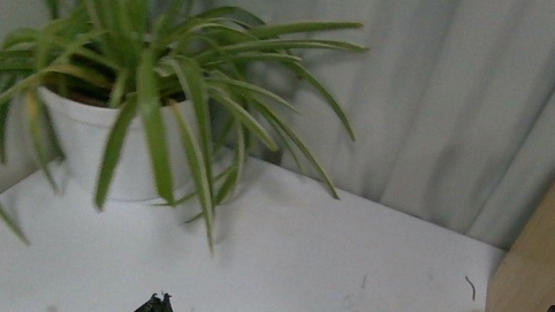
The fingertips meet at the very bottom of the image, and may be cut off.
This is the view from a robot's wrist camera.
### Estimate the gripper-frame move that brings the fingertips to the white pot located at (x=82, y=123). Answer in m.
left: 0.223 / down: 0.081 / forward: 0.338

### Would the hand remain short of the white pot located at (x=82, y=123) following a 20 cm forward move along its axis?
Yes

